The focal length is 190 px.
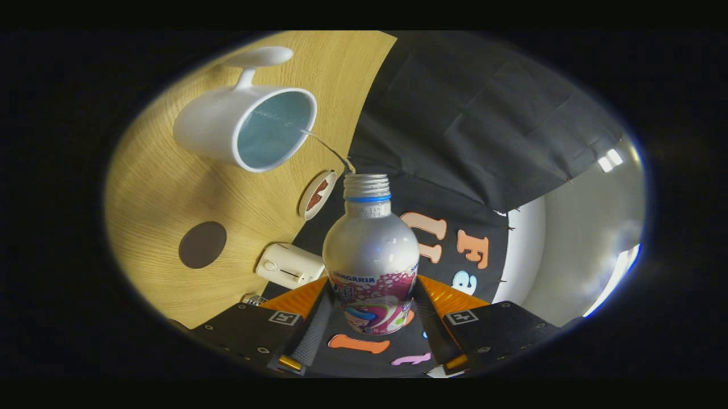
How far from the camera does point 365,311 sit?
115mm

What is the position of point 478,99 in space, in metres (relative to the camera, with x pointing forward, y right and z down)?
(0.479, 0.407, -0.483)

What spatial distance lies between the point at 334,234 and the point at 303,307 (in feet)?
0.19

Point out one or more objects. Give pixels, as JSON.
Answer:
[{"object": "wooden table", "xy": [153, 193]}, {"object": "dark brown disc", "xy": [202, 245]}, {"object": "round white coaster", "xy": [317, 195]}]

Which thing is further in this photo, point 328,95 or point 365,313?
point 328,95

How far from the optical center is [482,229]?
990 mm

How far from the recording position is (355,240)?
10.5 cm

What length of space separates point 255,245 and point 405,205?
71.1cm

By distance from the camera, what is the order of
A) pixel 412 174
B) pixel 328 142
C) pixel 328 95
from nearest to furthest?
pixel 328 95
pixel 328 142
pixel 412 174

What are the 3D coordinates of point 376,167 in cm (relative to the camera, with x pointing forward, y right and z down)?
(92.6, 3.6, -26.3)

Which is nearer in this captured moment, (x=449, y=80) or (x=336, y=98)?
(x=336, y=98)

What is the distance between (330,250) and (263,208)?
0.27 meters

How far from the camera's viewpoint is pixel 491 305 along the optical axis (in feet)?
0.25

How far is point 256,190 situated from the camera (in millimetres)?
259

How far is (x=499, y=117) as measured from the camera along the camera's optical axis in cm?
50.6

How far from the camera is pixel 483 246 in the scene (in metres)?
0.95

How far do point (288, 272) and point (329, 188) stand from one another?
366 mm

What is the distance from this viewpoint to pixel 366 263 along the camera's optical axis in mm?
101
